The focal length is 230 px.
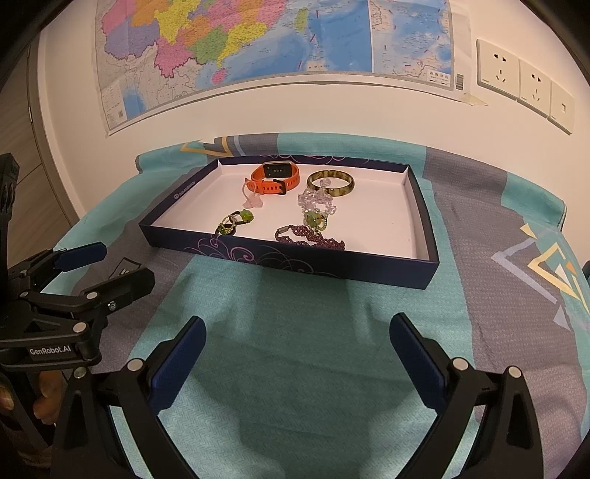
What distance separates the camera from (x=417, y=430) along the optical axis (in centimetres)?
8.7

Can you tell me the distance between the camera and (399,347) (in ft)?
0.308

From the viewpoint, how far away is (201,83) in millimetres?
329

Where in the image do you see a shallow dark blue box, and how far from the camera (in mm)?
(295,264), 178 mm

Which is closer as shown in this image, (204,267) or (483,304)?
(483,304)

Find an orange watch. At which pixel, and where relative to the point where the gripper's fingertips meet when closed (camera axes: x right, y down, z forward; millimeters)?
(275,179), offset (-27, -128, 136)

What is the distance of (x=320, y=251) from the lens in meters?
0.161

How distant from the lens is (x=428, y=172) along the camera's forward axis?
30.9cm

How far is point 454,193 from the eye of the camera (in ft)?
0.817

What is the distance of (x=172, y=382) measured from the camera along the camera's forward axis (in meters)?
0.066

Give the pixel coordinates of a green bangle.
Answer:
[331,183]

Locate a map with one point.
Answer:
(258, 44)

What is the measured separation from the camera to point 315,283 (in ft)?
0.578

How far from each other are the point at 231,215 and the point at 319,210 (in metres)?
0.097

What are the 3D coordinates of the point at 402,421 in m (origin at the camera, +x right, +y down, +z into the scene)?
(0.062, 0.097, 0.094)

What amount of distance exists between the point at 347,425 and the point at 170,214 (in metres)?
0.286

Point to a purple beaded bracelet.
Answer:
(308, 237)

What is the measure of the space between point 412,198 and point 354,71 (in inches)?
8.91

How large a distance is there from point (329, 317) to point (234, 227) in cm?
13.8

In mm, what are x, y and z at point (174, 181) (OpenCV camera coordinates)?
(-229, -138, 364)

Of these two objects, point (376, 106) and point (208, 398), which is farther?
point (376, 106)

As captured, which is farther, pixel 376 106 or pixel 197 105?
pixel 197 105
